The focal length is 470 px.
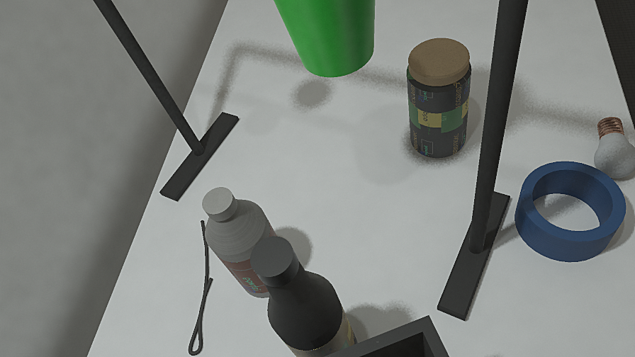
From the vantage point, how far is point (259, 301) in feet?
1.81

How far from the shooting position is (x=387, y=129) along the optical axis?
663 millimetres

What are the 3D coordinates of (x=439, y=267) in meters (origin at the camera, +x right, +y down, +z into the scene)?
(0.137, 0.100, 0.532)

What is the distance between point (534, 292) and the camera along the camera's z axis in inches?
19.52

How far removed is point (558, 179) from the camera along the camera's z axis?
0.53 meters

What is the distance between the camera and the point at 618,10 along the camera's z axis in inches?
75.64

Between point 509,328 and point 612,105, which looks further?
point 612,105

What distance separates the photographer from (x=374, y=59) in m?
0.75

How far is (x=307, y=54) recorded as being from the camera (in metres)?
0.37

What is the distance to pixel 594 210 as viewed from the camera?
0.53 metres

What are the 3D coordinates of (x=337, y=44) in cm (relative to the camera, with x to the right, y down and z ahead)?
(1.5, -10.0, 35.3)

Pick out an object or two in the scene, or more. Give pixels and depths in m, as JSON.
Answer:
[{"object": "bulb", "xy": [614, 149], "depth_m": 0.526}, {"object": "bottle", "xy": [300, 302], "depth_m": 0.349}]

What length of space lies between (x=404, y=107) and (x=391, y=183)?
13.2 cm

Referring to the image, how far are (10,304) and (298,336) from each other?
336 mm

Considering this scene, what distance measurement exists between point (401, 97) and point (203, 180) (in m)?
0.31

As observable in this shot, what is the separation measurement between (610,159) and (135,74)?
641mm

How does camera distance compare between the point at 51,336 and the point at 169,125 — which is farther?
the point at 169,125
